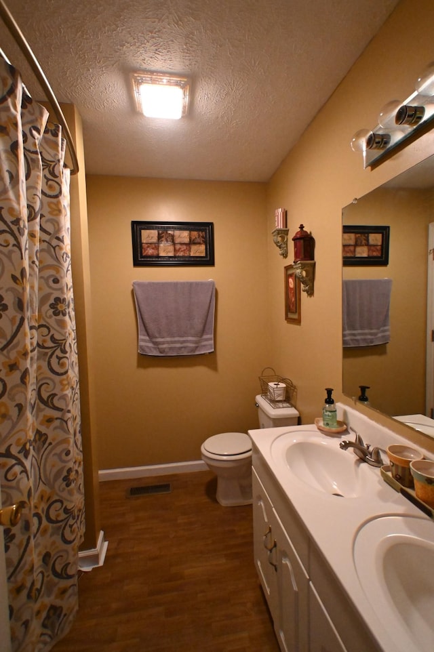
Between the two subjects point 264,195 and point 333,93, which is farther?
point 264,195

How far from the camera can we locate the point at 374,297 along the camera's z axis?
1.18 m

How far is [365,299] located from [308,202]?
770mm

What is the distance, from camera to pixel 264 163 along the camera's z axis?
2059 mm

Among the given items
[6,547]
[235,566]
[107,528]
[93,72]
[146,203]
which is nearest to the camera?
[6,547]

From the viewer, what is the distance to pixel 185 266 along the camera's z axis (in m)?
2.32

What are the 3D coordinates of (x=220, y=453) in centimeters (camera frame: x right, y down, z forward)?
(2, 87, 187)

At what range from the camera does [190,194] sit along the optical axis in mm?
2299

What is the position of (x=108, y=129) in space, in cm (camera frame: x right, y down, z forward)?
(-64, -116, 162)

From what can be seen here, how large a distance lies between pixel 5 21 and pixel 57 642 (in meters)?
2.18

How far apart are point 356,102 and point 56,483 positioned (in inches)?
84.7

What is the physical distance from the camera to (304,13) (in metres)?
1.01

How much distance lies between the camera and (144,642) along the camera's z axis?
117cm

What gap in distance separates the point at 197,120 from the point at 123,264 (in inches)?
45.5

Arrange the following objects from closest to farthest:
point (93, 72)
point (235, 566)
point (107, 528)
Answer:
point (93, 72) → point (235, 566) → point (107, 528)

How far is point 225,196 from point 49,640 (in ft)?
9.27

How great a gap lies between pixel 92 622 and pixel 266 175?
295 cm

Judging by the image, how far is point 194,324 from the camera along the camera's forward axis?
7.58 ft

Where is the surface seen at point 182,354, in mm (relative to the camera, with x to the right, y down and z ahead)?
(-294, 237, 2314)

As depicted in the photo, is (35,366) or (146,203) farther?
(146,203)

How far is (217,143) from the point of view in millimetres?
1786

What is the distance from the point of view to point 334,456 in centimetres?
117

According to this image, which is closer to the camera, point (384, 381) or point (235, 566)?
point (384, 381)
